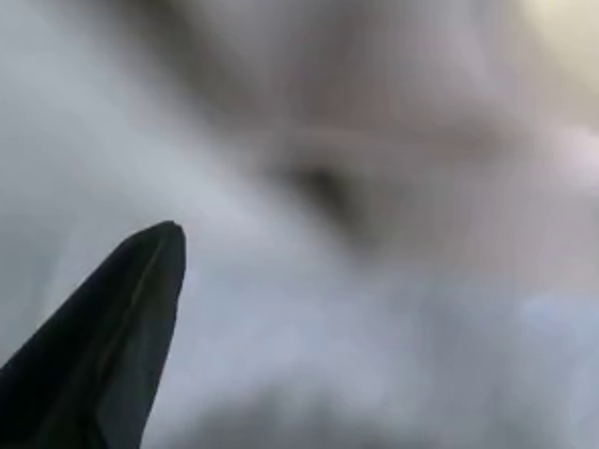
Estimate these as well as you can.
- What's the depth of the point at (227, 134) in this frame (cm)?
- 35.4 cm
- From the camera, how far is the point at (306, 57) (cm)?
- 37.7 cm
- closer one? the point at (189, 191) / the point at (207, 367)
- the point at (189, 191)
- What's the camera's distance to the point at (290, 205) (cm)?
- 44.0 cm
